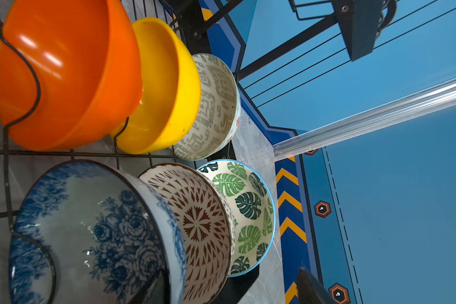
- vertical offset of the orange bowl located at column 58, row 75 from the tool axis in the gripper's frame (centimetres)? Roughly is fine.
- 8 cm up.
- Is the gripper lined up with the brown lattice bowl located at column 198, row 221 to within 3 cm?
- no
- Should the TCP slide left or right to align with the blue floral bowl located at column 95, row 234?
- Confirmed: left.
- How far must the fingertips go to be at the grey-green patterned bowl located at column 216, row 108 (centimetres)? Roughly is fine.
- About 22 cm.
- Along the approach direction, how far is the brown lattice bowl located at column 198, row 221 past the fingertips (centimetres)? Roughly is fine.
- 10 cm.
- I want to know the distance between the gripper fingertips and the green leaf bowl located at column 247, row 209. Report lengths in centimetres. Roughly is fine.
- Roughly 17 cm.
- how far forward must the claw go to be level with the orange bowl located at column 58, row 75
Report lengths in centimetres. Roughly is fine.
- Approximately 10 cm.
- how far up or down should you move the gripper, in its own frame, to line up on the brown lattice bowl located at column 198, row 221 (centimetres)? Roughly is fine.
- The gripper should go 5 cm down.
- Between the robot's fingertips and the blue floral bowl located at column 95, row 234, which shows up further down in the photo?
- The robot's fingertips are further down in the photo.
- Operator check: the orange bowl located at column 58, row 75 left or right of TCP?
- Left for the orange bowl located at column 58, row 75.
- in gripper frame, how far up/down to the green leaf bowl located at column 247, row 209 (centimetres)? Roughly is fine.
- Go 8 cm down.
